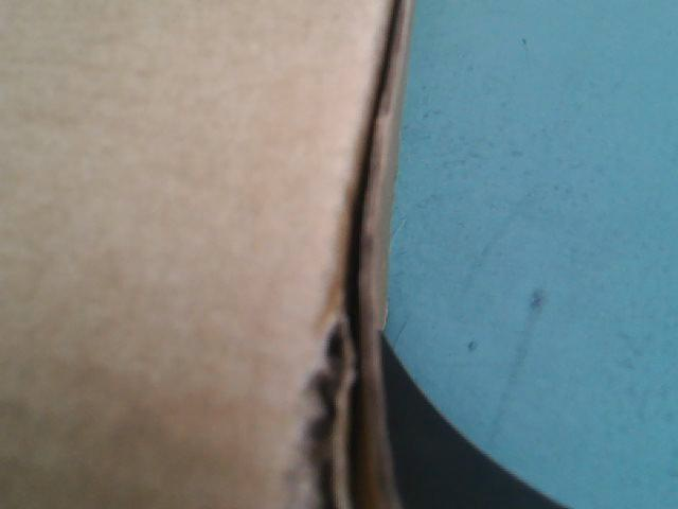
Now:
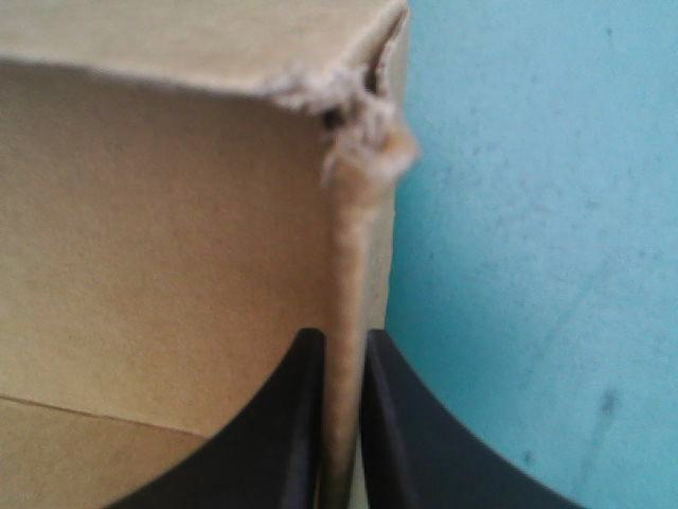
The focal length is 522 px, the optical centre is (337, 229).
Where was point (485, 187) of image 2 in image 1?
[434, 140]
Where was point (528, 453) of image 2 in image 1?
[471, 342]
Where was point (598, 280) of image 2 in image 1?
[522, 206]
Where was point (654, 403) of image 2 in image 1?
[572, 300]
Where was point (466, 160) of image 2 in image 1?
[419, 121]
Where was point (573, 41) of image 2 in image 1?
[496, 46]
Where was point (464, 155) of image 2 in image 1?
[418, 118]
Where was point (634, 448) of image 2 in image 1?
[559, 336]
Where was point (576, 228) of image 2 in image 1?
[504, 169]
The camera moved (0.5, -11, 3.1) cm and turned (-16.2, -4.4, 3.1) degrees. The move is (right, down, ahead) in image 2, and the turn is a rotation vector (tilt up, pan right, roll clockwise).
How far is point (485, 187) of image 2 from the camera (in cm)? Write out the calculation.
In image 1: (434, 140)
Lens distortion: small
With the camera's turn undone = (434, 140) rotated by (16.2, 4.4, -3.1) degrees = (478, -35)
Parallax in y = -35 - 187 = -222 px
Pixels from centre = -35 - 229 = -264 px
Depth = (focal length * move down - pixels from centre * move ahead) / parallax = (522 * (-11) - (-264) * 3.1) / (-222) = (-5742 - (-818.4)) / (-222) = -4923.6 / (-222) = 22.2 cm
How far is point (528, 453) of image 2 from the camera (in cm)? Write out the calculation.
In image 1: (471, 342)
Lens distortion: small
With the camera's turn undone = (471, 342) rotated by (16.2, 4.4, -3.1) degrees = (514, 185)
Parallax in y = 185 - 453 = -268 px
Pixels from centre = 185 - 229 = -44 px
Depth = (focal length * move down - pixels from centre * move ahead) / parallax = (522 * (-11) - (-44) * 3.1) / (-268) = (-5742 - (-136.4)) / (-268) = -5605.6 / (-268) = 20.9 cm
